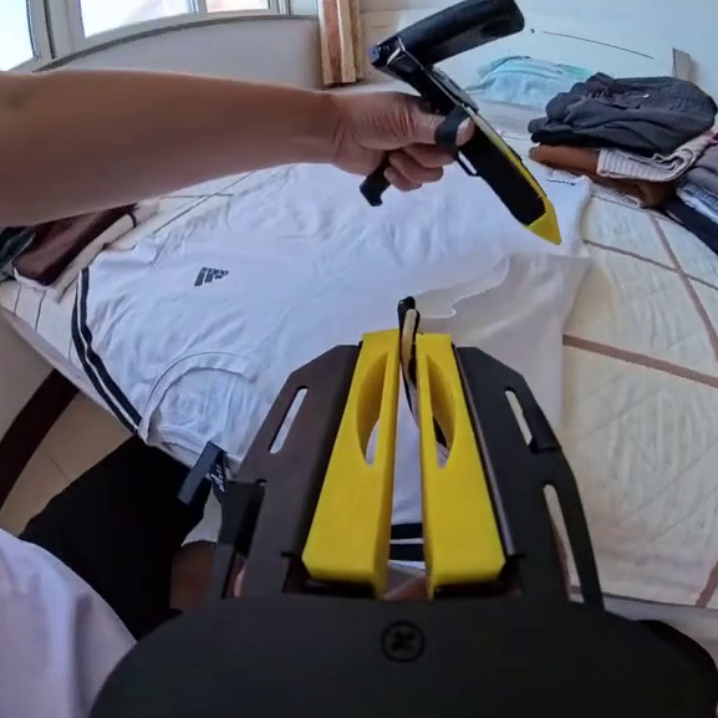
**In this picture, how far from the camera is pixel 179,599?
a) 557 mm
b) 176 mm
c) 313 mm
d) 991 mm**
c

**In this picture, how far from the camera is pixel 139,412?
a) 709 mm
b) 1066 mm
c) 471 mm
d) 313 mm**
d

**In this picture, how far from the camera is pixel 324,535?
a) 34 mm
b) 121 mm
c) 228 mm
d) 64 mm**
d

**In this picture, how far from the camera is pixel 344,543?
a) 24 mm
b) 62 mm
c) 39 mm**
b

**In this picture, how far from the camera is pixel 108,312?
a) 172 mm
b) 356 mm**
b

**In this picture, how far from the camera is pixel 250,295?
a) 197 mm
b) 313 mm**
b

